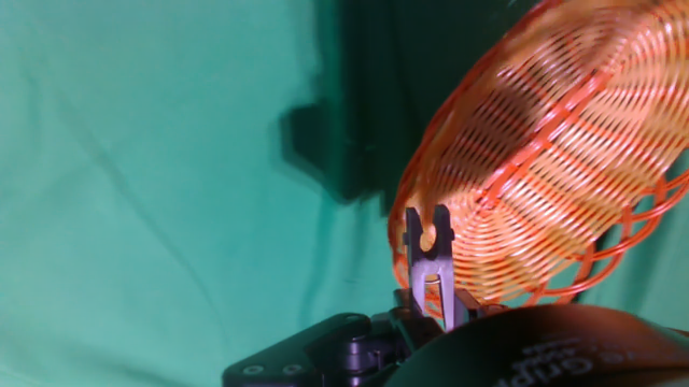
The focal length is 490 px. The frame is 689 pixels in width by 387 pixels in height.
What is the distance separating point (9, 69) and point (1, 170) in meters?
0.052

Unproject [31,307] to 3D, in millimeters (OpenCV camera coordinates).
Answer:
(-180, 63, 275)

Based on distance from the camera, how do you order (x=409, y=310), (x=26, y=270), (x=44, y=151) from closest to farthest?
(x=409, y=310)
(x=44, y=151)
(x=26, y=270)

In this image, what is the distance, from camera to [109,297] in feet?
0.922

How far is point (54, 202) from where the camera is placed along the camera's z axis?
254mm

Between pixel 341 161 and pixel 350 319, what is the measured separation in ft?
0.473

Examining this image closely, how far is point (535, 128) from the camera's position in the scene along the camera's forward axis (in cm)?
27.3

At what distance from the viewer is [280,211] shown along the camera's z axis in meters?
0.277

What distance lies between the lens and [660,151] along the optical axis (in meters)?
0.276

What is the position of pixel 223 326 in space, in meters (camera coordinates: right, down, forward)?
(-0.079, 0.081, 0.303)

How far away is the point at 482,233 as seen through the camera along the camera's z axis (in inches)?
11.57

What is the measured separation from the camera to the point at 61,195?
253 millimetres

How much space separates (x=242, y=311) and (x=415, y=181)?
0.449ft

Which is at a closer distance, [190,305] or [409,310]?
[409,310]

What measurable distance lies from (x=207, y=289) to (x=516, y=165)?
0.195 meters

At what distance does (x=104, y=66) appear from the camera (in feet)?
0.762

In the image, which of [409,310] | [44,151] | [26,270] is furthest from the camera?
[26,270]

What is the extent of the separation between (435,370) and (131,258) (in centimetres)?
23.4

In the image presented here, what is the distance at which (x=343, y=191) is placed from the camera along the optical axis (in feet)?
0.915

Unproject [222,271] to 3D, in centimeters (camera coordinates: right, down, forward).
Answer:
(-7.6, 4.5, 28.7)

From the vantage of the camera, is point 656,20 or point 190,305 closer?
point 656,20

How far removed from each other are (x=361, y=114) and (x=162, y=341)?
0.184 metres
